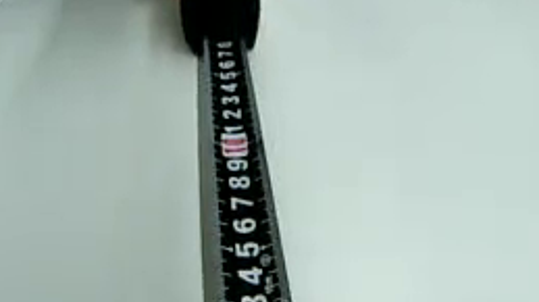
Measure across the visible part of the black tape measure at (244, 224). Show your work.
Physical span ≈ 2.5 cm
Edges: (205, 232), (275, 219)
Span in pixels = √((275 − 205)² + (232 − 219)²) = 71 px
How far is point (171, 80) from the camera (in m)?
0.232
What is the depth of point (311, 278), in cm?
15.5
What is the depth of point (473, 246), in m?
0.162
